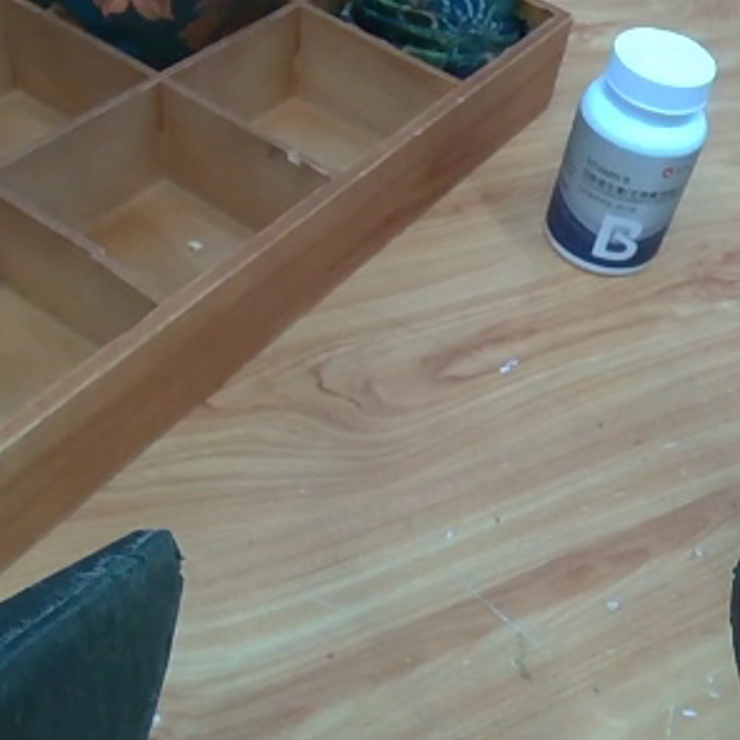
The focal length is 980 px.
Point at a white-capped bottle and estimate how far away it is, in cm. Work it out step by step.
Pixel: (638, 131)
Edge pixels: (593, 271), (672, 34)
Apparent size = √((672 - 593)² + (271 - 34)²) = 250 px
Actual size ≈ 9.4 cm
Distance = focal length · actual size / apparent size = 980 · 9.4 / 250 = 36.8 cm
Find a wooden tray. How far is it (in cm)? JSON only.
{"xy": [138, 223], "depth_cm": 37.5}
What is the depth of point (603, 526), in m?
0.33
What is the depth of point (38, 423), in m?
0.26
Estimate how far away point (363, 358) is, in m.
0.36
